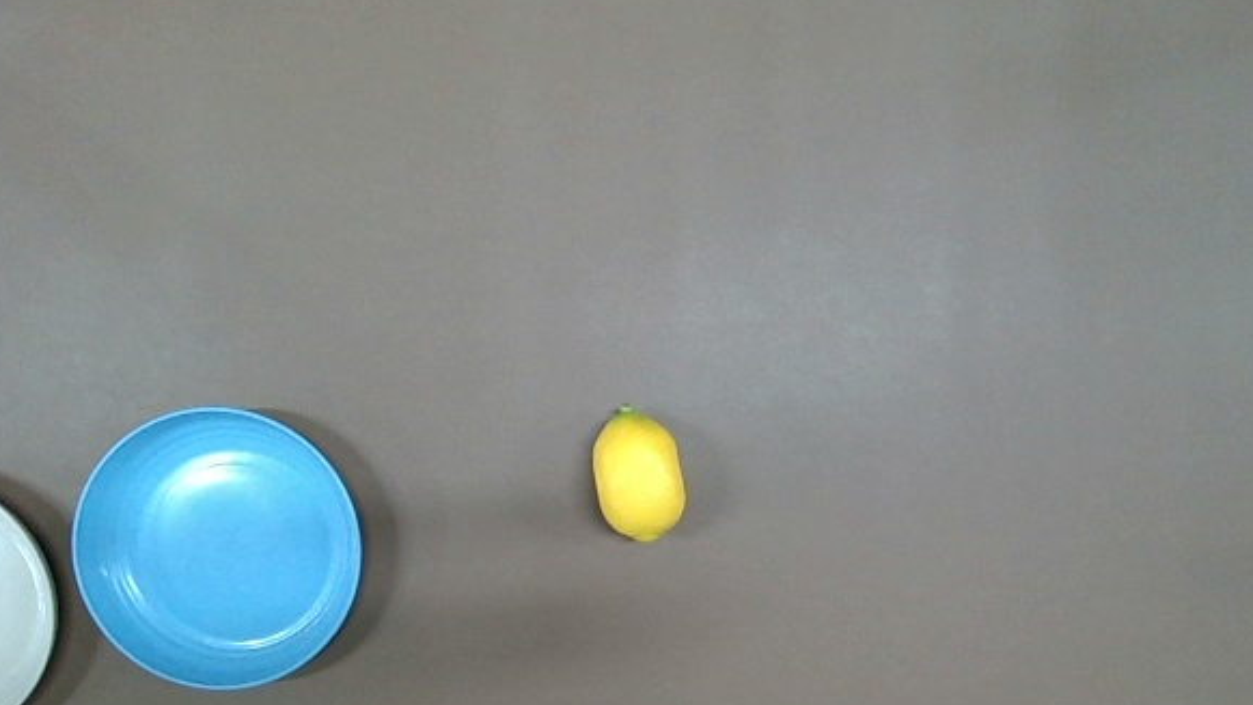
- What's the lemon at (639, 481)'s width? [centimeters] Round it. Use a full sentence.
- The lemon at (639, 481) measures 5cm across.
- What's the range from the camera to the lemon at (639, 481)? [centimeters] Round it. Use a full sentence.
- From the look of it, the lemon at (639, 481) is 54cm from the camera.
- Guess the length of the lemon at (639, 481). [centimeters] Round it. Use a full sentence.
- The actual length of the lemon at (639, 481) is close to 9cm.
